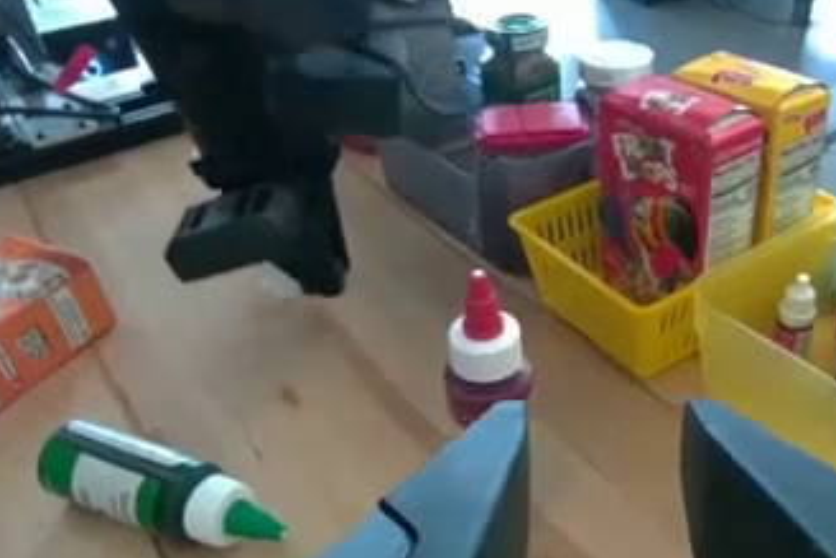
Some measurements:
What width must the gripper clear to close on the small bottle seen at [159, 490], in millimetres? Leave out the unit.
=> 33
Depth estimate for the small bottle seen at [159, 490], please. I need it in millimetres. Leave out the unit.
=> 336
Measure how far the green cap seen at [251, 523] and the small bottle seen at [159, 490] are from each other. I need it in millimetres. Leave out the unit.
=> 40
